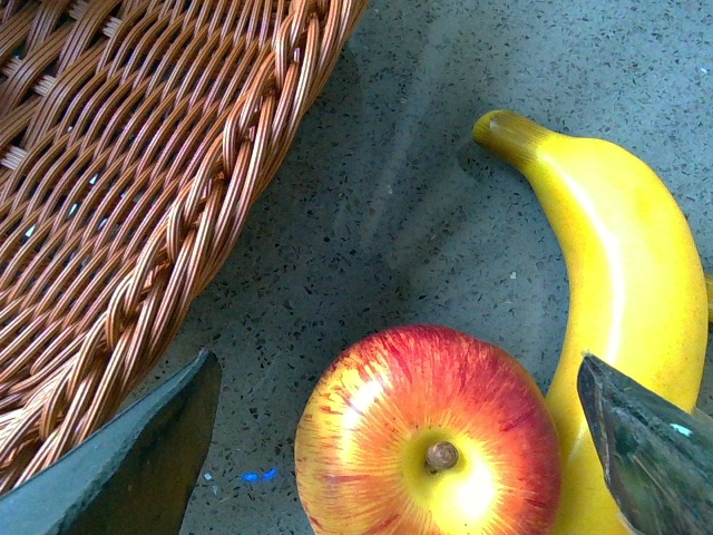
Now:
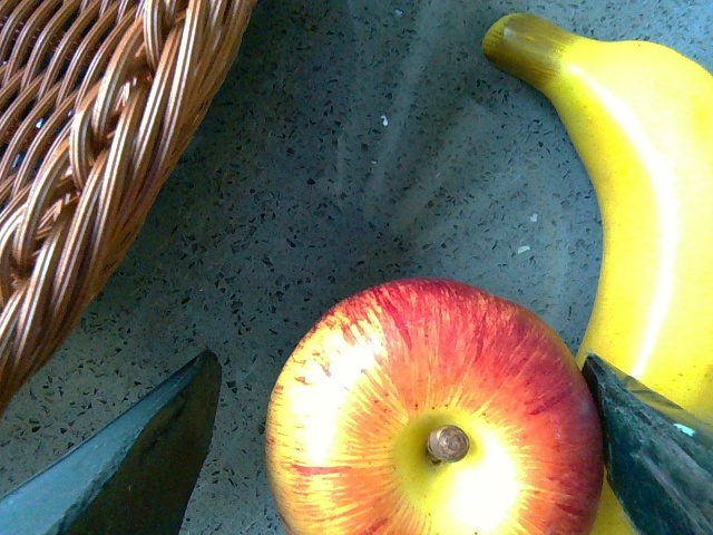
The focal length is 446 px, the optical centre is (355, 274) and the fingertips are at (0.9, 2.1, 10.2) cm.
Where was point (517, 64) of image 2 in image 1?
[500, 149]
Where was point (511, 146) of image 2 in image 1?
[495, 214]
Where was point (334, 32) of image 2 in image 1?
[350, 115]
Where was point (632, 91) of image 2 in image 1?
[590, 180]
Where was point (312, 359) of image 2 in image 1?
[334, 392]
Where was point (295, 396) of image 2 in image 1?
[322, 422]
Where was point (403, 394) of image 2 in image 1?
[407, 418]
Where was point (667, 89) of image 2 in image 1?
[617, 180]
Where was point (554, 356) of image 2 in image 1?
[520, 385]
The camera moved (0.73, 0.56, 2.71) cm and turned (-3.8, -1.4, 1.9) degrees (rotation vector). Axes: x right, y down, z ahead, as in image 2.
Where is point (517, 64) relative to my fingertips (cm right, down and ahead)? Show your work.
Same point in image 1: (500, 149)
Lens distortion: small
With the camera's turn undone = (500, 149) rotated by (3.8, 1.4, -1.9) degrees = (511, 110)
Parallax in y = 110 − 64 = 46 px
Pixels from centre = 110 − 274 = -164 px
Depth = (focal length × move down − pixels from centre × move ahead) ÷ parallax = (446 × 0.56 − (-164) × 2.71) ÷ 46 = (249.76 − (-444.44)) ÷ 46 = 694.2 ÷ 46 = 15.1 cm
Right of the camera = (x − centre x) × depth ÷ focal length = (517 − 355) × 15.1 ÷ 446 = 5.5 cm
Down from the camera = (y − centre y) × depth ÷ focal length = (64 − 274) × 15.1 ÷ 446 = -7.1 cm
From the fingertips = (right, down, depth) − fingertips = (5.5, -7.1, 15.1) − (0.9, 2.1, 10.2) = (4.6, -9.2, 4.9) cm
Between the fingers? no
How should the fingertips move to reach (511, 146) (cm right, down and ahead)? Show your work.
Same point in image 1: (495, 214)
Lens distortion: small
With the camera's turn undone = (495, 214) rotated by (3.8, 1.4, -1.9) degrees = (506, 178)
Parallax in y = 178 − 146 = 32 px
Pixels from centre = 178 − 274 = -96 px
Depth = (focal length × move down − pixels from centre × move ahead) ÷ parallax = (446 × 0.56 − (-96) × 2.71) ÷ 32 = (249.76 − (-260.16)) ÷ 32 = 509.92 ÷ 32 = 15.9 cm
Right of the camera = (x − centre x) × depth ÷ focal length = (511 − 355) × 15.9 ÷ 446 = 5.6 cm
Down from the camera = (y − centre y) × depth ÷ focal length = (146 − 274) × 15.9 ÷ 446 = -4.6 cm
From the fingertips = (right, down, depth) − fingertips = (5.6, -4.6, 15.9) − (0.9, 2.1, 10.2) = (4.7, -6.7, 5.7) cm
Between the fingers? no
